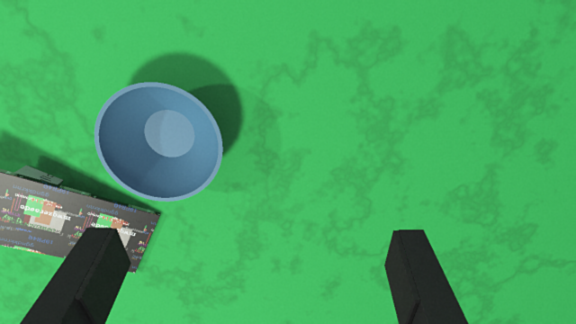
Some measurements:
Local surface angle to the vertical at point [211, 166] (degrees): 34
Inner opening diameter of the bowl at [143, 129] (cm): 9.9
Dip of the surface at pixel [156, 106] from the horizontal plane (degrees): 43
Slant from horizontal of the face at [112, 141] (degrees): 53
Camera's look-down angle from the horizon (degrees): 68
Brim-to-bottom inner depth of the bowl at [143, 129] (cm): 3.2
